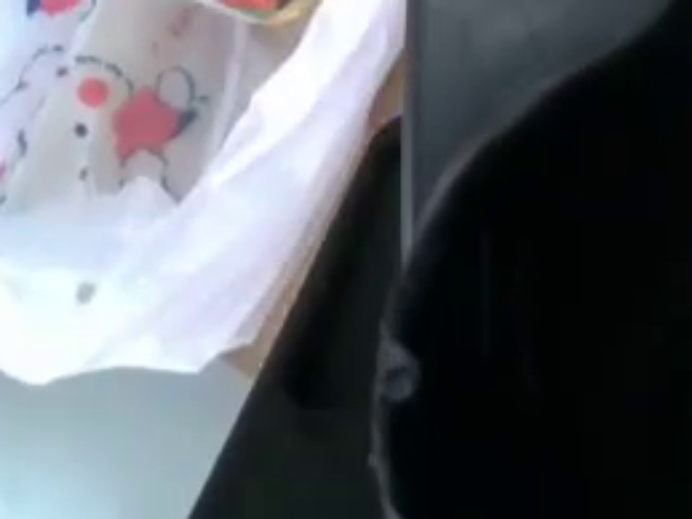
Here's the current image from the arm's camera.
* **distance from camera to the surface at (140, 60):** 454 mm.
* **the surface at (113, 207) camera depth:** 456 mm.
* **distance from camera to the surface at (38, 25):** 403 mm.
